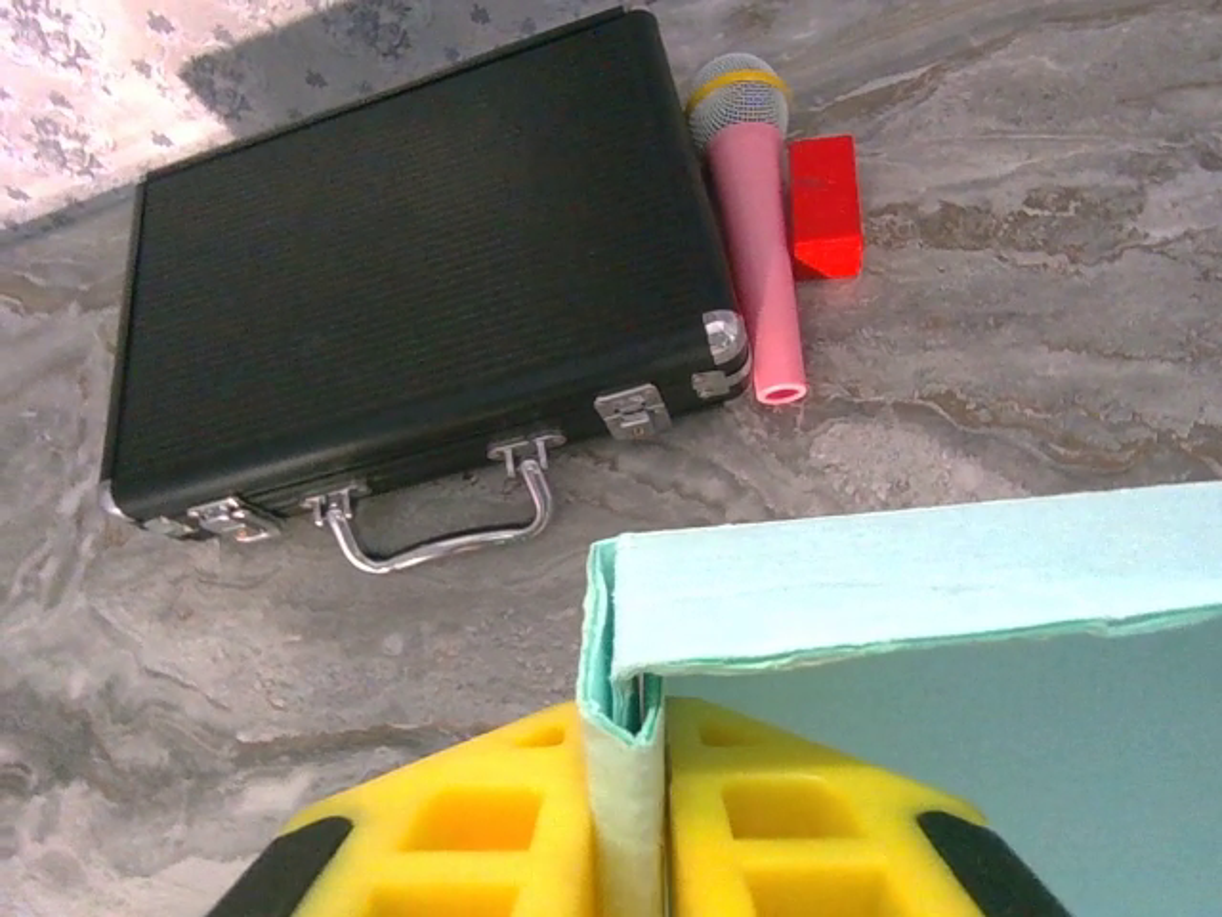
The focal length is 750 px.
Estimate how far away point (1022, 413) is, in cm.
31.4
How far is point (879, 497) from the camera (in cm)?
31.6
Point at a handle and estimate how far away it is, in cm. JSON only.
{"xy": [333, 507], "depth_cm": 34.2}
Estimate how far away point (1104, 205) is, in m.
0.34
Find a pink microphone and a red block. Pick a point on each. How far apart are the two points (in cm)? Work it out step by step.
Pink microphone: at (736, 106), depth ≈ 35.2 cm
Red block: at (825, 201), depth ≈ 33.8 cm
Difference across the image ≈ 6.3 cm
Depth difference = 35.2 - 33.8 = 1.4 cm
Total distance = sqrt(difference across the image^2 + depth difference^2) = sqrt(6.3^2 + 1.4^2) = 6.5 cm
